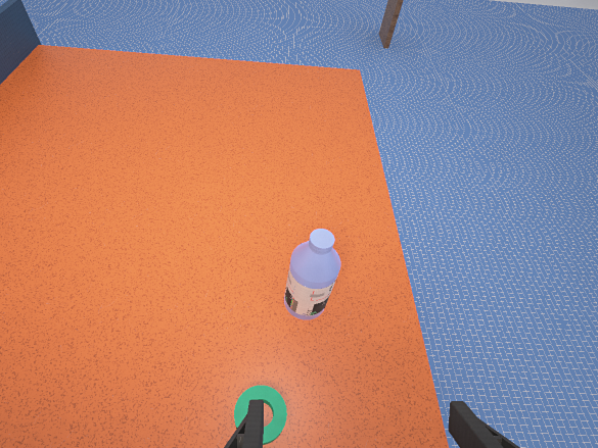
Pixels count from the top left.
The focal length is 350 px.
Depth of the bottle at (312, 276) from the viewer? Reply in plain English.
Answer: 17.2 inches from the camera.
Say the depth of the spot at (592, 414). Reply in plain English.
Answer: The camera is 54.7 inches from the spot at (592, 414).
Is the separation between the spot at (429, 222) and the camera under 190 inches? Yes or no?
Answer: Yes.
